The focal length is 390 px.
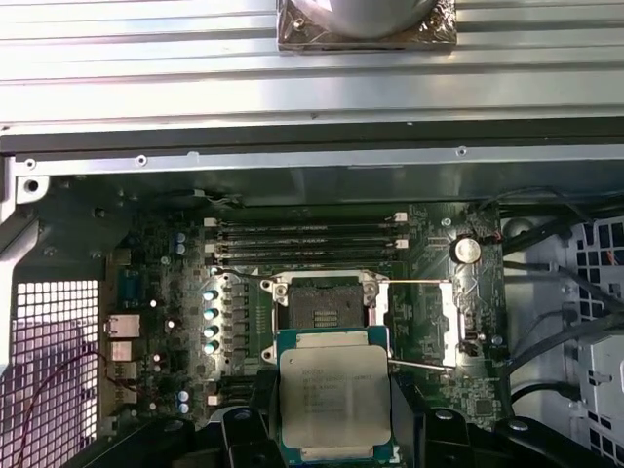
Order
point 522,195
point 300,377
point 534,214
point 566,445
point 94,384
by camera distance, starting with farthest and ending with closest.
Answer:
point 534,214 → point 522,195 → point 94,384 → point 300,377 → point 566,445

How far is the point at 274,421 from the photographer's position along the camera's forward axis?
5.24 inches

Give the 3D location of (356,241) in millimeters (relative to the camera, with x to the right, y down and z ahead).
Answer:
(37, 2, 310)

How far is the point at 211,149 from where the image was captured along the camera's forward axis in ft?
0.548

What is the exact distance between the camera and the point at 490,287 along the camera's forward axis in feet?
1.007

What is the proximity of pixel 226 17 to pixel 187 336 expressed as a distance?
0.931 feet

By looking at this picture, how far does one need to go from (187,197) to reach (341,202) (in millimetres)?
118

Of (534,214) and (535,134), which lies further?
(534,214)

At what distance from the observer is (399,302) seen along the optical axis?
0.307 metres

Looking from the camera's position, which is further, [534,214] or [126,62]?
[126,62]

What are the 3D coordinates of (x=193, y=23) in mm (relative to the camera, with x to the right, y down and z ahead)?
(-106, -195, 349)

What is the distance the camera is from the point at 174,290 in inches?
12.27

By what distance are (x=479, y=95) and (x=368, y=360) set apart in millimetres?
285

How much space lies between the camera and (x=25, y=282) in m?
0.208

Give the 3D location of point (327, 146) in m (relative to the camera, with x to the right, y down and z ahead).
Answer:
(0.007, -0.039, 0.166)

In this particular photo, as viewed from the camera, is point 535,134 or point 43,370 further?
point 43,370

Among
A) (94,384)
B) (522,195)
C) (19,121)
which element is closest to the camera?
(94,384)

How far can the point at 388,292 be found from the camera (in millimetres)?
307

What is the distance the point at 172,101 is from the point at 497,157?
0.286 m

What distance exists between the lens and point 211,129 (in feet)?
0.547

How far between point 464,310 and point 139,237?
0.880 ft

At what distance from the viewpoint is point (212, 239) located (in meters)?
0.299

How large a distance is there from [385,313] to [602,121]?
0.190 m
